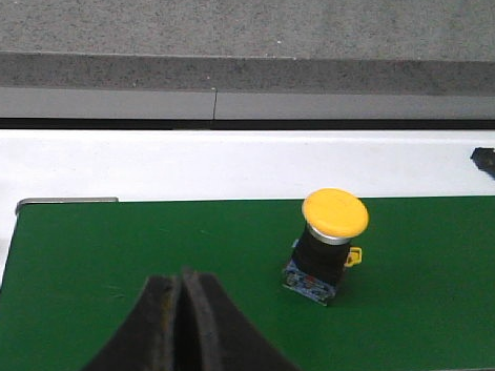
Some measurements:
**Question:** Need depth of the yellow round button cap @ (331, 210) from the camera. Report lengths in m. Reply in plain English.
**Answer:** The depth of the yellow round button cap @ (331, 210) is 0.315 meters.

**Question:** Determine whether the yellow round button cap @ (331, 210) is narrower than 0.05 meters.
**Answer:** Yes.

